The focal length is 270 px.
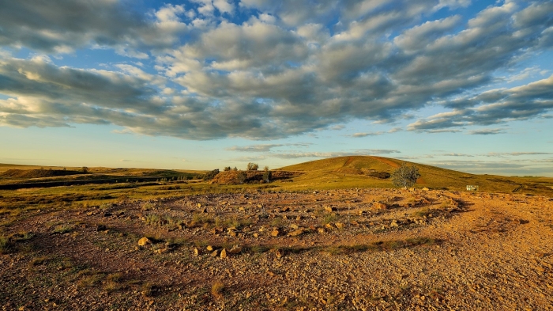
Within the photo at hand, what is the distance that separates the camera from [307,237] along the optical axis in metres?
16.9

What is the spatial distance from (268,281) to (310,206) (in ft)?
62.3

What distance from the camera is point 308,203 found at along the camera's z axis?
31453 mm

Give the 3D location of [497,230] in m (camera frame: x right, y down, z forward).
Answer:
(14.61, 4.97, 18.16)

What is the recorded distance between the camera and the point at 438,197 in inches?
1318

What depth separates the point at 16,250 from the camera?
14.7 meters

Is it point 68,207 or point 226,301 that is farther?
point 68,207

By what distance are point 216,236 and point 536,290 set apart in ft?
50.1

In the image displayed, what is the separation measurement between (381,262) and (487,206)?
71.6 feet

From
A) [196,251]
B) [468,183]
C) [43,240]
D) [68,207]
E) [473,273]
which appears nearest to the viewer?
[473,273]

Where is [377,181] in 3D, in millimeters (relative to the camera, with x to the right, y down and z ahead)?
(22918, 5932, 62438)

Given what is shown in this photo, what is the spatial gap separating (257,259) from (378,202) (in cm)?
1899

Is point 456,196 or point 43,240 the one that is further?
point 456,196

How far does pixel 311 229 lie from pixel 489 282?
31.5 feet

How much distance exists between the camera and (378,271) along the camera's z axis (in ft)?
38.7

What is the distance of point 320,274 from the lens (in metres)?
11.4

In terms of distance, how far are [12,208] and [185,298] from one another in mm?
36296

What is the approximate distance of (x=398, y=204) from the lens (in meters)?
28.9

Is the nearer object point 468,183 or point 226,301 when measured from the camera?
point 226,301

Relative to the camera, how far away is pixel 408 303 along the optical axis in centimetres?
923

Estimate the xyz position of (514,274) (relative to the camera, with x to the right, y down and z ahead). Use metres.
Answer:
(9.89, 4.92, 11.39)

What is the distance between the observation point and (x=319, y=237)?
16781 mm

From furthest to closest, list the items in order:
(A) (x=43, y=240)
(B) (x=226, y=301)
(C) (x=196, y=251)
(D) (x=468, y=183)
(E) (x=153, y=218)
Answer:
(D) (x=468, y=183)
(E) (x=153, y=218)
(A) (x=43, y=240)
(C) (x=196, y=251)
(B) (x=226, y=301)
